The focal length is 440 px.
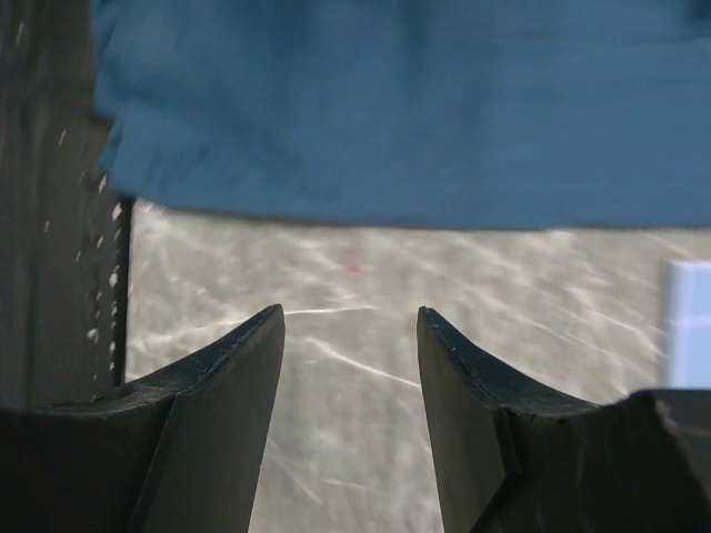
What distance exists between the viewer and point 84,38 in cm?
24.1

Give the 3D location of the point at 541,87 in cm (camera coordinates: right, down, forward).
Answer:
(12.9, -12.9, 31.5)

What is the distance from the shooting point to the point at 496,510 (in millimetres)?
67

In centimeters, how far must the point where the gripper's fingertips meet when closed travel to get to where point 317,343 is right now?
13.5

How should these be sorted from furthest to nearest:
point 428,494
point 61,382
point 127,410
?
point 428,494 > point 61,382 > point 127,410

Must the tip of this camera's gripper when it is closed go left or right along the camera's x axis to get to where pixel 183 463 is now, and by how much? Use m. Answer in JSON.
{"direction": "left", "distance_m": 0.024}

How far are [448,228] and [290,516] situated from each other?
0.214 m

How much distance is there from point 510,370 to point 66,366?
0.814 ft

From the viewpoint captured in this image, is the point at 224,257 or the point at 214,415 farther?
the point at 224,257

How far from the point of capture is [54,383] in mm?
238

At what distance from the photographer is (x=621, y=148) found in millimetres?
334

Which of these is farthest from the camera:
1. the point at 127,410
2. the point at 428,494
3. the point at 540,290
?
the point at 540,290

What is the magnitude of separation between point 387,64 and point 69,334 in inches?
9.85

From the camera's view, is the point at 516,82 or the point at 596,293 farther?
the point at 596,293

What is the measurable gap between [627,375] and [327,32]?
0.337 meters

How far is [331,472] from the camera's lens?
282 millimetres

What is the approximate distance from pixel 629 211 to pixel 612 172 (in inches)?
1.33

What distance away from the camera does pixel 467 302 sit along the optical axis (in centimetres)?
30.6

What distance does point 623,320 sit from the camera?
0.342 meters

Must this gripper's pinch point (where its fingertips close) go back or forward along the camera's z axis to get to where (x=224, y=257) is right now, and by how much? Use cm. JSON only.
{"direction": "forward", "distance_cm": 11.4}

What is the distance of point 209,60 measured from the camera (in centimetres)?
25.1

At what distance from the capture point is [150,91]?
24.1 centimetres

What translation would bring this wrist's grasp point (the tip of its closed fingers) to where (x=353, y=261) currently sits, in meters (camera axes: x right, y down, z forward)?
(-0.001, -0.020, 0.135)

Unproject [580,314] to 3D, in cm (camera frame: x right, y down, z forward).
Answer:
(16.5, 3.9, 33.1)

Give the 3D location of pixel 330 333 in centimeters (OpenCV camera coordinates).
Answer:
(-2.2, 4.5, 28.1)

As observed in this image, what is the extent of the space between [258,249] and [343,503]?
175 mm

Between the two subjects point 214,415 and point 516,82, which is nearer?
point 214,415
